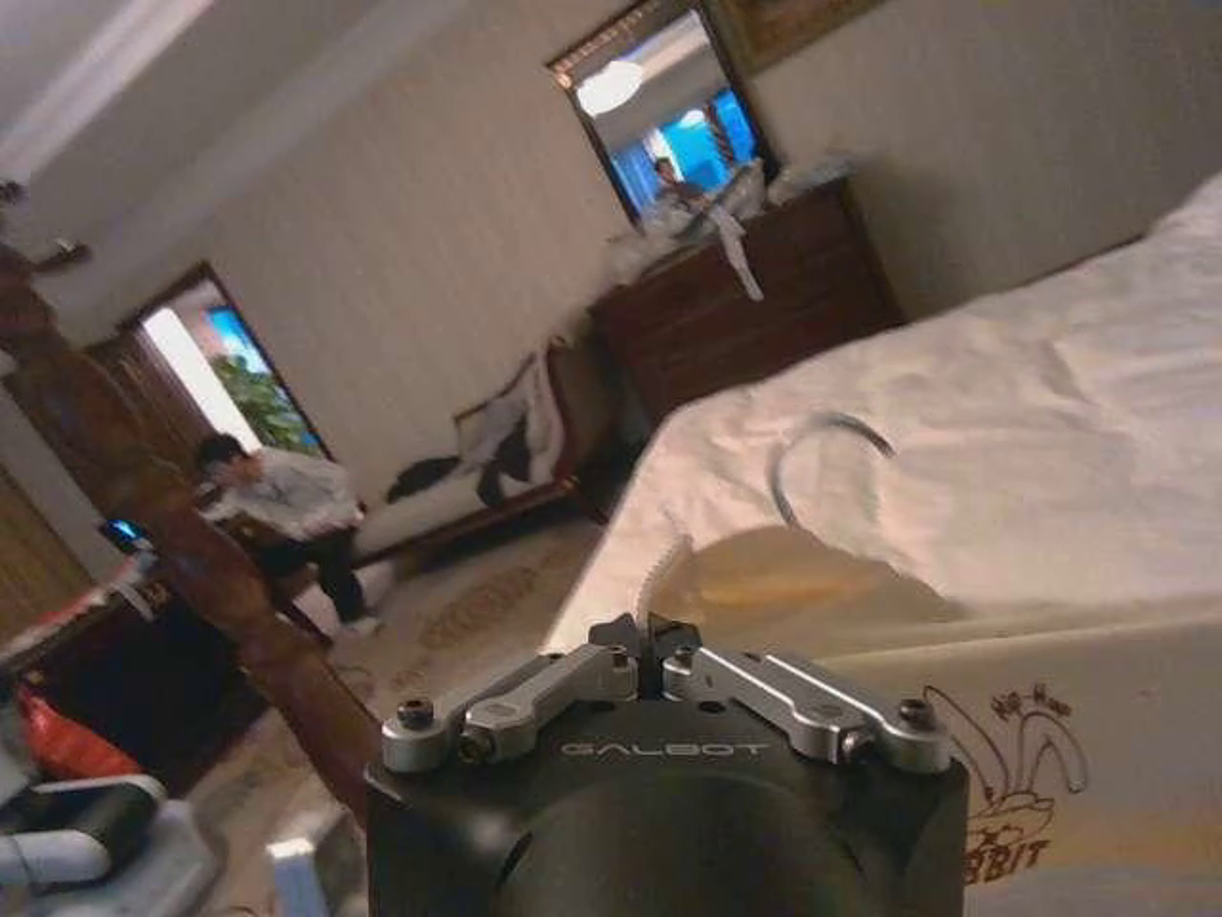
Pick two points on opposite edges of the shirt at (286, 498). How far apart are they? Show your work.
True size ≈ 40.6 cm
Opposite edges: (280, 529), (297, 453)
Size in the image = √((297 - 280)² + (529 - 453)²) = 78 px
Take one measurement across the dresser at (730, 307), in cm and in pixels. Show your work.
True size ≈ 114.3 cm
Opposite edges: (616, 355), (872, 250)
Size in the image = √((872 - 616)² + (355 - 250)²) = 277 px
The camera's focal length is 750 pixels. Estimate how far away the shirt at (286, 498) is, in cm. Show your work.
Depth = focal length × true size / size in the image = 750 × 40.6 / 78 = 390.4 cm
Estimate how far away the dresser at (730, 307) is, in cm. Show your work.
Depth = focal length × true size / size in the image = 750 × 114.3 / 277 = 309.5 cm
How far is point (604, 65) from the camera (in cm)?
332.1
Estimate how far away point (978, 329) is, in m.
1.39
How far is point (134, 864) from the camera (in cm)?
201.3
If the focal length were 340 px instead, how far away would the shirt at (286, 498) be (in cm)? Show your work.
Depth = focal length × true size / size in the image = 340 × 40.6 / 78 = 177.0 cm
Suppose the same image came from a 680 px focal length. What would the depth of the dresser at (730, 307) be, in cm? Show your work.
Depth = focal length × true size / size in the image = 680 × 114.3 / 277 = 280.6 cm
